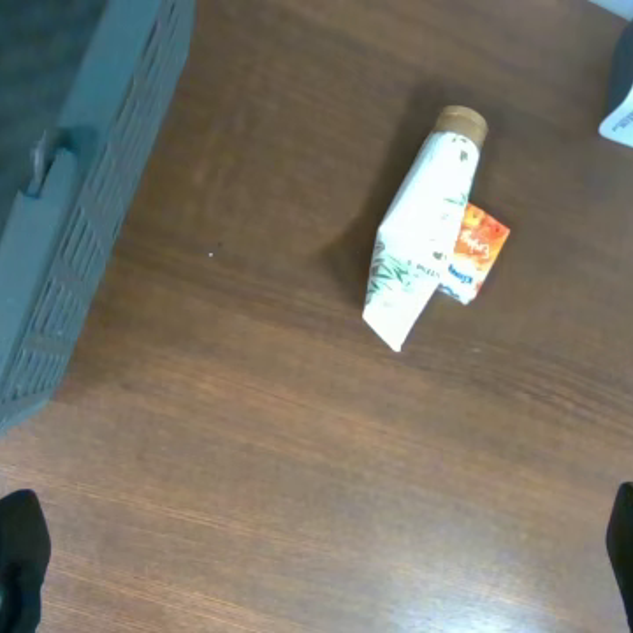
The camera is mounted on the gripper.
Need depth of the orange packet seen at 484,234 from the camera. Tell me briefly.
The orange packet seen at 484,234 sits 502 millimetres from the camera.
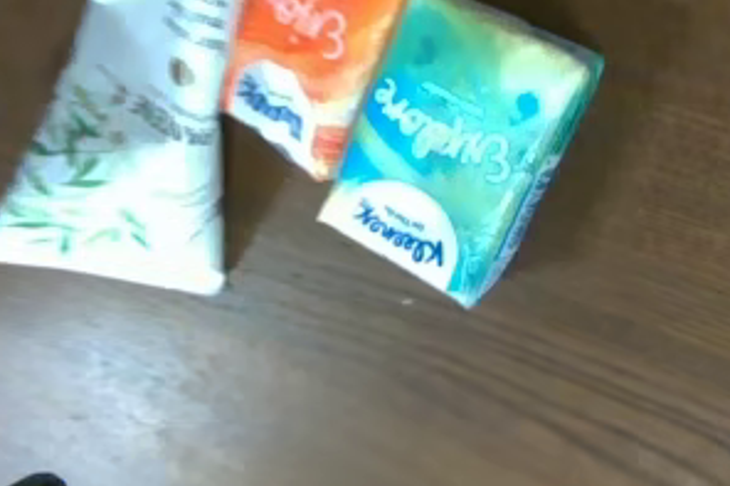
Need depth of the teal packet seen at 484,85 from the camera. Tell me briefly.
The teal packet seen at 484,85 sits 204 millimetres from the camera.
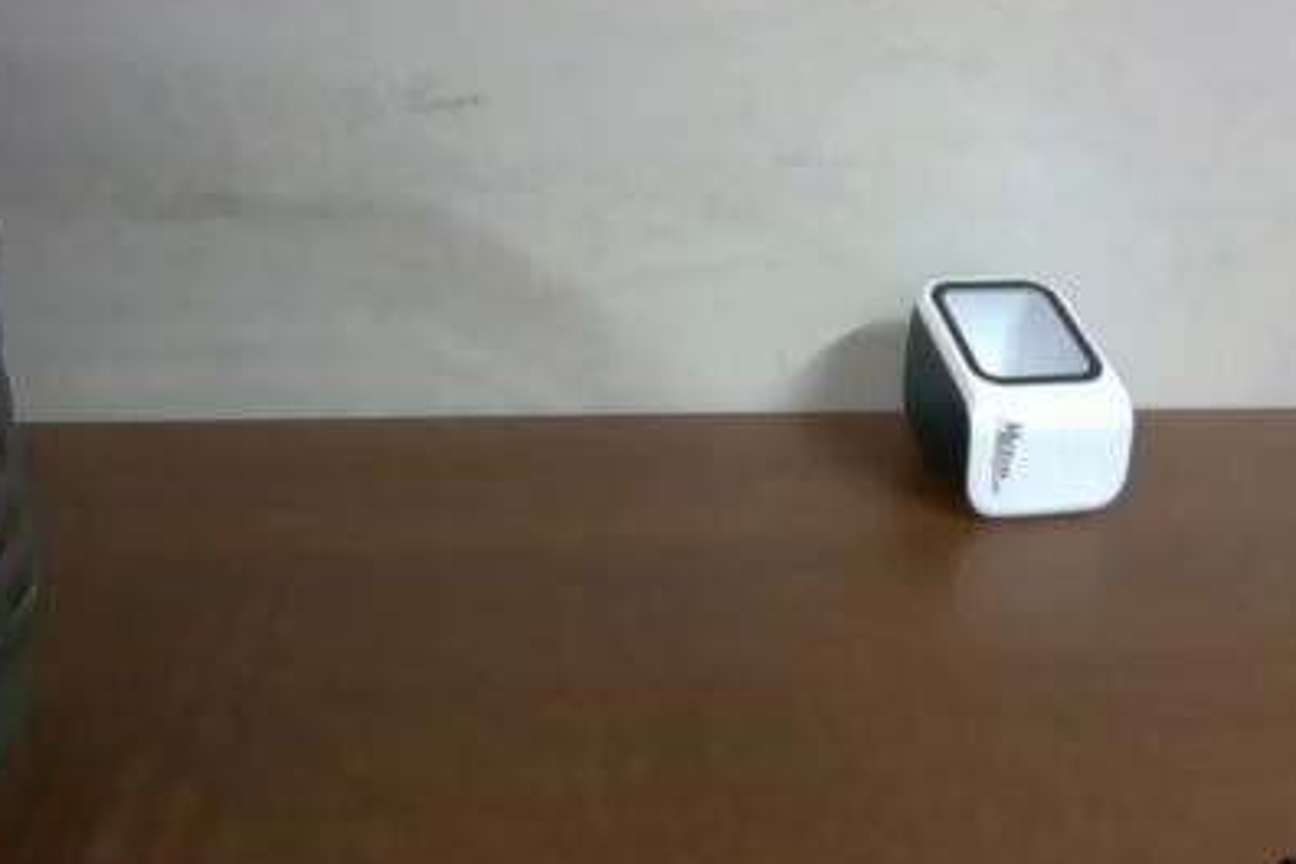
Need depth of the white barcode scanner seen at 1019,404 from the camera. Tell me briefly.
The white barcode scanner seen at 1019,404 sits 519 millimetres from the camera.
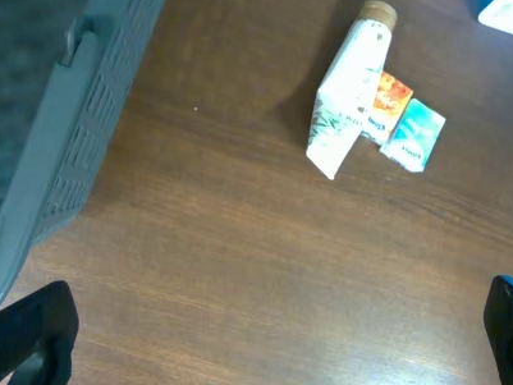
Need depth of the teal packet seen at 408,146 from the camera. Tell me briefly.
The teal packet seen at 408,146 sits 488 millimetres from the camera.
